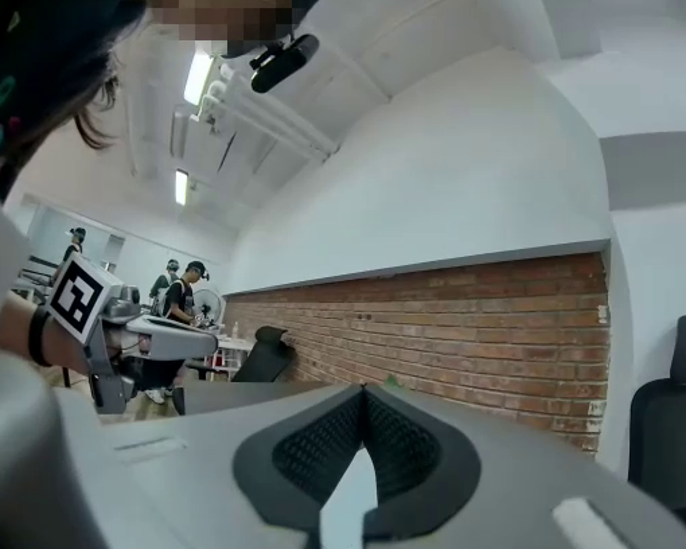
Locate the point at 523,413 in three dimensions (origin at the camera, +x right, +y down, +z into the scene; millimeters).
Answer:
(603, 472, 438)

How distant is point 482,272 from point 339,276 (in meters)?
0.792

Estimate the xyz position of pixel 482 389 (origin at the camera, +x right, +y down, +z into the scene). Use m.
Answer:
(0.508, 0.426, 0.579)

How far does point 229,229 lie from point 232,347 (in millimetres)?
3897

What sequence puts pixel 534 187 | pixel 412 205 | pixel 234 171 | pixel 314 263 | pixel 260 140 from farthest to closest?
pixel 234 171 > pixel 260 140 > pixel 314 263 > pixel 412 205 > pixel 534 187

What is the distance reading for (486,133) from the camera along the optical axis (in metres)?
0.712

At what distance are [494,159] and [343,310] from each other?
3.804 feet

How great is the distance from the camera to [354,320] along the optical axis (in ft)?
3.934

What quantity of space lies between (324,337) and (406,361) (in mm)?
663

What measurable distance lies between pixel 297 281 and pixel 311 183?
1168 millimetres

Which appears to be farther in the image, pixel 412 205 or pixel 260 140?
pixel 260 140

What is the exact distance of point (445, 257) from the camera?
73.2 centimetres

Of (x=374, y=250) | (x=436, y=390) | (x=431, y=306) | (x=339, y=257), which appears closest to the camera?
(x=436, y=390)

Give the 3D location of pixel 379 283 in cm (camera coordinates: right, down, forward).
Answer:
(21.0, 4.9, 113.3)

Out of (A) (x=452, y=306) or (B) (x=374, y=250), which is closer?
(A) (x=452, y=306)

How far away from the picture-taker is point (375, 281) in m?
1.162

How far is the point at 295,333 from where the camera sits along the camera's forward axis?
1692 millimetres

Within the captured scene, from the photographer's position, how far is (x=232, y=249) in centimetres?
484.9

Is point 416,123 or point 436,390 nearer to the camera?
point 436,390

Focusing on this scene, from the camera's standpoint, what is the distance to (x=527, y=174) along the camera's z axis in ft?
1.770

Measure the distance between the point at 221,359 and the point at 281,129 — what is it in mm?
2467

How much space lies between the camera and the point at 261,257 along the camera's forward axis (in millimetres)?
2635

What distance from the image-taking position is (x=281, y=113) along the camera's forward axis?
5.203 ft
